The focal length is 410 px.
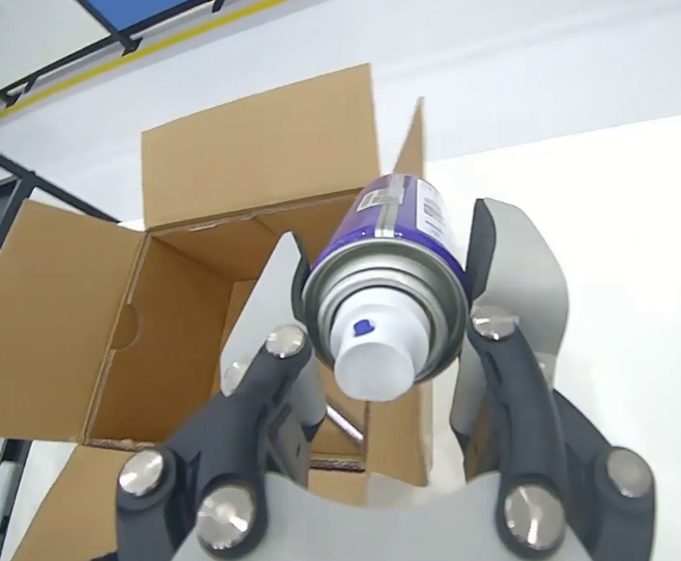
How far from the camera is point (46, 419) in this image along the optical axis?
0.432 m

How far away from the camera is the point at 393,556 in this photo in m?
0.062

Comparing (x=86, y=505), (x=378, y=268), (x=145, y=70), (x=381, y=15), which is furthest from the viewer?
(x=145, y=70)

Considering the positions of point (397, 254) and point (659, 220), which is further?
point (659, 220)

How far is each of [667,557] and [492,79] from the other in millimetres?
1415

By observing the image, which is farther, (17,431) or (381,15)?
(381,15)

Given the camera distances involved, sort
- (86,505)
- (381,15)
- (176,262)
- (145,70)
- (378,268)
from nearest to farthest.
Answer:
(378,268) < (86,505) < (176,262) < (381,15) < (145,70)

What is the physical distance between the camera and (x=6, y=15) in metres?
2.630

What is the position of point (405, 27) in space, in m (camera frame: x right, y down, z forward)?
(0.259, -1.073, 1.662)

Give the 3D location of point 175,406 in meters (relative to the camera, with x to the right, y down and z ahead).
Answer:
(-0.189, 0.148, 0.537)

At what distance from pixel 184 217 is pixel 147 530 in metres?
0.447

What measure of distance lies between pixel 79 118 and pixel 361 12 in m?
1.900

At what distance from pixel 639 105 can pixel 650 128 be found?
0.912 m

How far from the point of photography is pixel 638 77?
3.629ft

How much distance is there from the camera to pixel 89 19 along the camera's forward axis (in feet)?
8.536

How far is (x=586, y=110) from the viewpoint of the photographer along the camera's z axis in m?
1.150

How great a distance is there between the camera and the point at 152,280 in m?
0.524

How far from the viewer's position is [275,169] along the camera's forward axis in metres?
0.426

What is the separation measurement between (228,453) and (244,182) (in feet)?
1.315

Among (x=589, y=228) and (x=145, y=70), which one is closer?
(x=589, y=228)

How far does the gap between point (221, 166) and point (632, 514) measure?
1.508 ft

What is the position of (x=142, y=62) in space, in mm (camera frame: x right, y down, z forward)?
(-1270, -1345, 2621)

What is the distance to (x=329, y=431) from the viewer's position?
1.586ft
